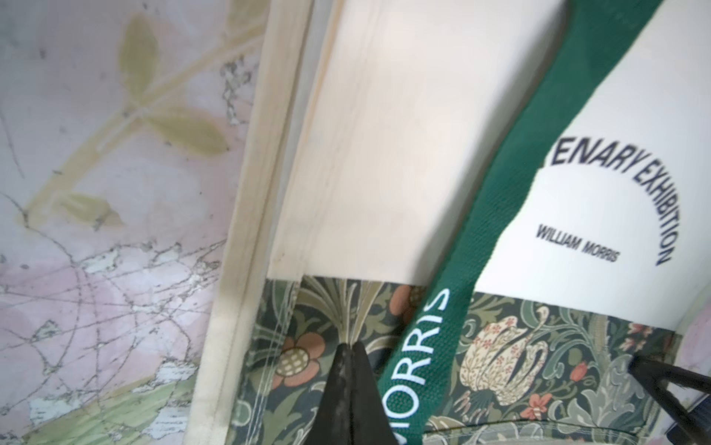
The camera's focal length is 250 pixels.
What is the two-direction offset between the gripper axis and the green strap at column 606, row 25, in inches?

Right by 3 in, up by 4 in

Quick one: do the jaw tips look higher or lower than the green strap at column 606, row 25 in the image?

Lower

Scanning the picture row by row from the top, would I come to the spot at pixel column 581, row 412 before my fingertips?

No

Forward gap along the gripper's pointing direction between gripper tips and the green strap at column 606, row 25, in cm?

3 cm

